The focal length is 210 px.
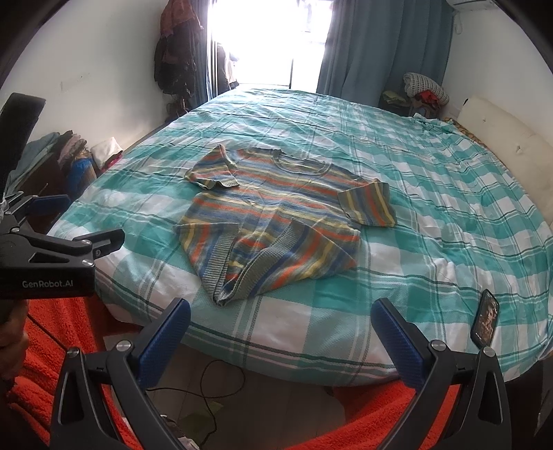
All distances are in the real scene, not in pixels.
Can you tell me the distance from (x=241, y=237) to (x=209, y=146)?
426mm

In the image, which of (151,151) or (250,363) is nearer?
(250,363)

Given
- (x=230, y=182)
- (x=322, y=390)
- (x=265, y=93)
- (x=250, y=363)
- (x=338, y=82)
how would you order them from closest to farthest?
(x=250, y=363)
(x=230, y=182)
(x=322, y=390)
(x=265, y=93)
(x=338, y=82)

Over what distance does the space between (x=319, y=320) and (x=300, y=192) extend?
12.22 inches

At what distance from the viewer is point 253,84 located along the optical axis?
2.594 m

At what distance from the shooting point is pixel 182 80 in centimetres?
170.4

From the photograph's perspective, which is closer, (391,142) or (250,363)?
(250,363)

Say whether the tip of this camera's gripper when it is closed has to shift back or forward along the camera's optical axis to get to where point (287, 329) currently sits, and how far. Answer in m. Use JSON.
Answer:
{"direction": "forward", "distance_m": 0.150}

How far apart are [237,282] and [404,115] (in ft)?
8.139

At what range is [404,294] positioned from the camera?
31.6 centimetres

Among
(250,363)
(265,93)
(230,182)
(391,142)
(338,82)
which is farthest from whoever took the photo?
(338,82)

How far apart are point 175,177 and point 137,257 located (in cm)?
27.2

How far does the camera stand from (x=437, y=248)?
415 mm

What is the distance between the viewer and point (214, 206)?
0.425m

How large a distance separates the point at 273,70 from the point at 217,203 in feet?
9.656

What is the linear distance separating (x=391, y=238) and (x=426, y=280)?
12.5 centimetres

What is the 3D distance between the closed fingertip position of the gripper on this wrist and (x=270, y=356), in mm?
188

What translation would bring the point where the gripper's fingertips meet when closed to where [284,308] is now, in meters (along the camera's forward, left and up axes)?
(0.167, -0.007, -0.066)

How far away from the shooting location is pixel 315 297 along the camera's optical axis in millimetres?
312

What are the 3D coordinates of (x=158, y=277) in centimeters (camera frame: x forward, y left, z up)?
(30.1, 19.6, -6.5)

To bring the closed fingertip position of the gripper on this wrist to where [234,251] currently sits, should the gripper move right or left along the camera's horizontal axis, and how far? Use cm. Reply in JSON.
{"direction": "left", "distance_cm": 7.5}

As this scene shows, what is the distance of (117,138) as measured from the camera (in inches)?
58.75

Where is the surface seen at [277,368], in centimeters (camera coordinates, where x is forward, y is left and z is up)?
(26.8, 0.2, -19.2)

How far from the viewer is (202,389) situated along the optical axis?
53.5 centimetres

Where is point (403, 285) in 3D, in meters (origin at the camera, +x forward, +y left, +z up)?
(0.328, -0.223, -0.086)

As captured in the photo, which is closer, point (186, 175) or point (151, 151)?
point (186, 175)

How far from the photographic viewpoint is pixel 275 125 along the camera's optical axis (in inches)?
31.19
